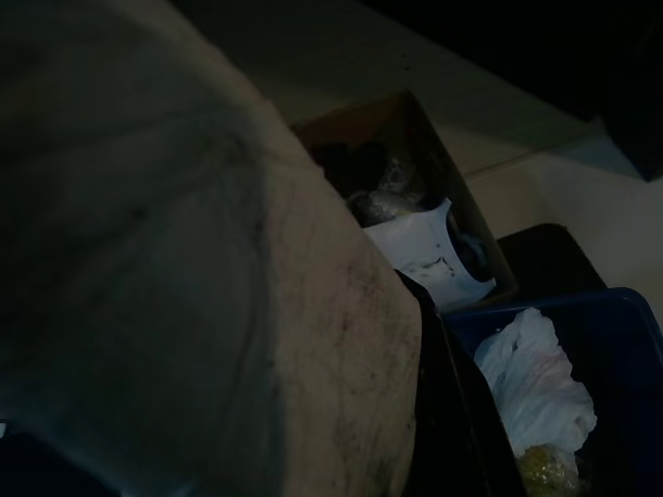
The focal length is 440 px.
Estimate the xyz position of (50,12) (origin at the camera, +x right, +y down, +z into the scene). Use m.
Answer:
(-0.036, -0.031, 0.057)

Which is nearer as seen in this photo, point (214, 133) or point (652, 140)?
point (214, 133)

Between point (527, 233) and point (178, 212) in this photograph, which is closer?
point (178, 212)

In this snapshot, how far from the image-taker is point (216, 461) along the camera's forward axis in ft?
0.221

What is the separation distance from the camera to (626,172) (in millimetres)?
888

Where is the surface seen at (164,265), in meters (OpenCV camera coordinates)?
(-0.025, 0.003, 0.066)

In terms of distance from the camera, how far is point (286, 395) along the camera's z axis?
0.253 ft

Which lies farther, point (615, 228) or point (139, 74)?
point (615, 228)

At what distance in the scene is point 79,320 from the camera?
2.31 inches

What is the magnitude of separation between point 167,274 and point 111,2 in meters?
0.039

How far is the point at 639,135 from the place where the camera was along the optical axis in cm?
85.4

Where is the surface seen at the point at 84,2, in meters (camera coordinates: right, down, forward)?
(-0.033, -0.033, 0.059)

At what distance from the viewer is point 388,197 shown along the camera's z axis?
0.780 metres

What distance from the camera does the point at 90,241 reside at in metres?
0.060

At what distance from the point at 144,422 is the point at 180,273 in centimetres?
2.1

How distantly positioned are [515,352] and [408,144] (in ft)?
1.853

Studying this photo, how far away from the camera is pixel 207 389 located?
6.8cm

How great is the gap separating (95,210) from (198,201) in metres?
0.015

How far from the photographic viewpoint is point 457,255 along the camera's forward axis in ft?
2.351

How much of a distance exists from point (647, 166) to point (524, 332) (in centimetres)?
63.9

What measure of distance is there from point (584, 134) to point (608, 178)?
118 millimetres
